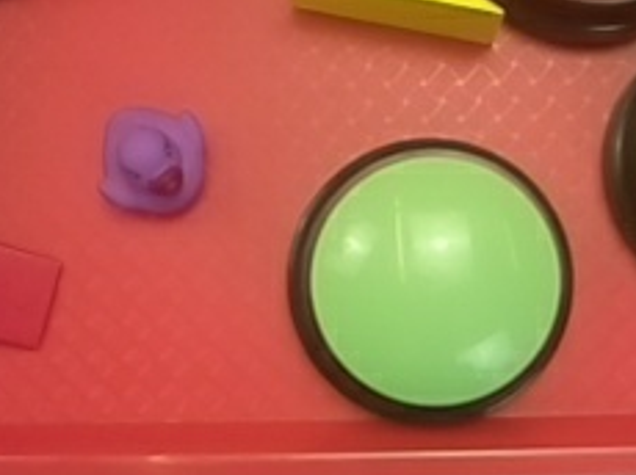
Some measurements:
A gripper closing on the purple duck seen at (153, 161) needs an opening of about 3.1cm.
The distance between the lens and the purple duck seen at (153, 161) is 26.4cm.
